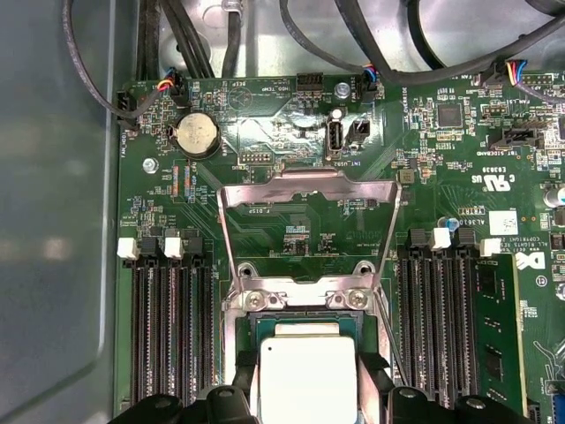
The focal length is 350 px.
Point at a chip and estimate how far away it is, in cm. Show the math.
Pixel: (450, 117)
Opposite edges: (437, 115), (461, 115)
Apparent size = 461 - 437 = 24 px
Actual size ~ 1.1 cm
Depth = focal length * actual size / apparent size = 350 * 1.1 / 24 = 16.0 cm
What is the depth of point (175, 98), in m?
0.164
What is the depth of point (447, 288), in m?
0.158
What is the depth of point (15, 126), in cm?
11.1
